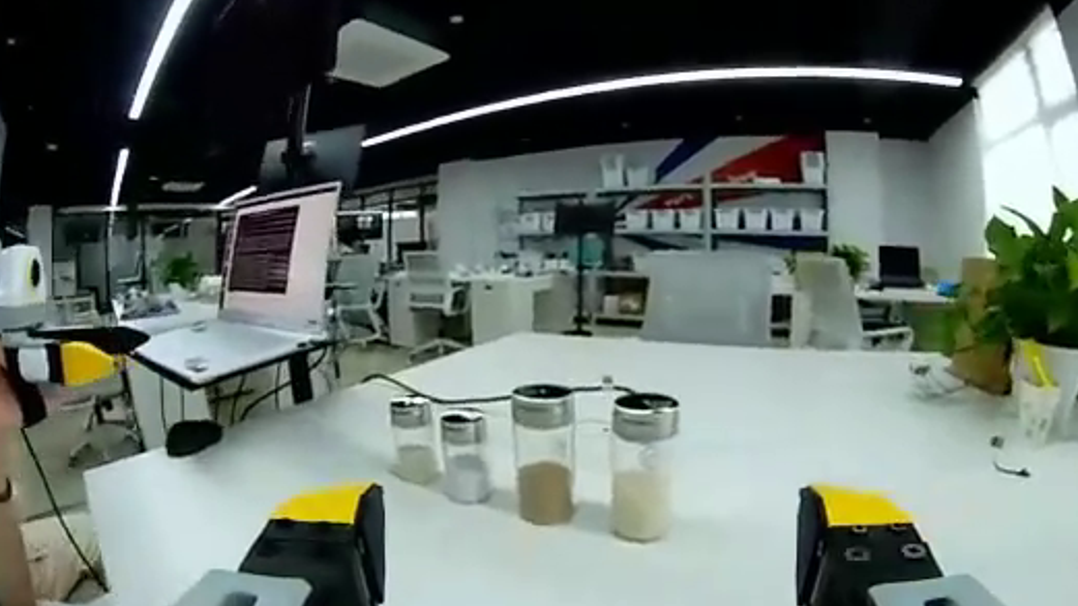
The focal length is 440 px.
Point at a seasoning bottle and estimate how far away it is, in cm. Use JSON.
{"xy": [541, 408], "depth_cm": 35.0}
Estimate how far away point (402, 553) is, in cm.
29.3
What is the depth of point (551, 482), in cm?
35.7
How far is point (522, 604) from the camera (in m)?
0.25
